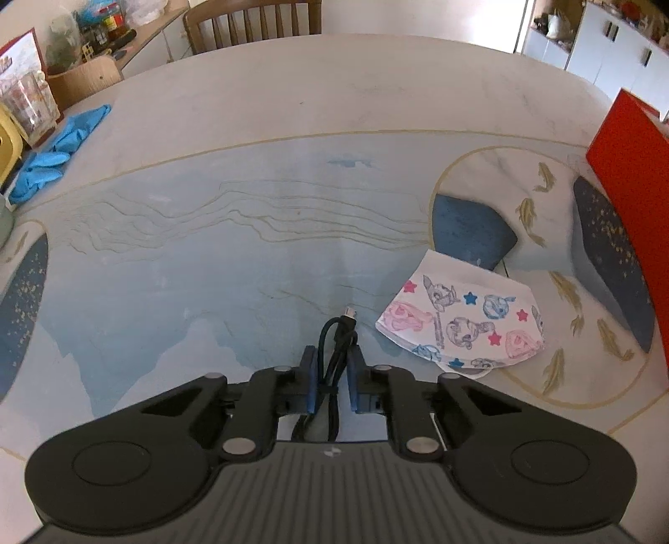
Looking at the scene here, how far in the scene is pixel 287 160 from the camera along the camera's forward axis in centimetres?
25.3

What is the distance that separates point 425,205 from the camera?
0.226m

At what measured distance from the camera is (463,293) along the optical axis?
185mm

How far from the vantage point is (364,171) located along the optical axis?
0.244 meters

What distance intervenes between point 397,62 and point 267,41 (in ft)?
0.748

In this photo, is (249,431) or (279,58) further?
(279,58)

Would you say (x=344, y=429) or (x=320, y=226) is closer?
(x=344, y=429)

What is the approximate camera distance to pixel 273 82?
1.071ft

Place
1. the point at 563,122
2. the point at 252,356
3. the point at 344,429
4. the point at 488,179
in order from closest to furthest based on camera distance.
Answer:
the point at 344,429, the point at 252,356, the point at 488,179, the point at 563,122

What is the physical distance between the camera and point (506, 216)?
0.221 metres

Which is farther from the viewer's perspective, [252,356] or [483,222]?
[483,222]

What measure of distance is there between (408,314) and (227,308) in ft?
0.370

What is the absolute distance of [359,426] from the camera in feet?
0.512

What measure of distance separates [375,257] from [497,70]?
41.3 centimetres

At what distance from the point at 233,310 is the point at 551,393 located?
0.215 m

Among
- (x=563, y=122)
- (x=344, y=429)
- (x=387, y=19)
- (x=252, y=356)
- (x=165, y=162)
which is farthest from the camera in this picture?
(x=387, y=19)

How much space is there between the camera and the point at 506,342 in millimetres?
169

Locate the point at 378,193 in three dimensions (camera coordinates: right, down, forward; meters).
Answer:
(0.036, -0.064, 0.232)

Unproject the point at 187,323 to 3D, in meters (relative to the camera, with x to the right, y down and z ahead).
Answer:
(-0.094, 0.030, 0.187)

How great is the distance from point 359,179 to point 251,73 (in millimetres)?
258

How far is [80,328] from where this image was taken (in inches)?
7.31

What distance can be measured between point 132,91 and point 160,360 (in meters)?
0.470

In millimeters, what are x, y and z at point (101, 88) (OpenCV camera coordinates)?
(-471, -387, 418)
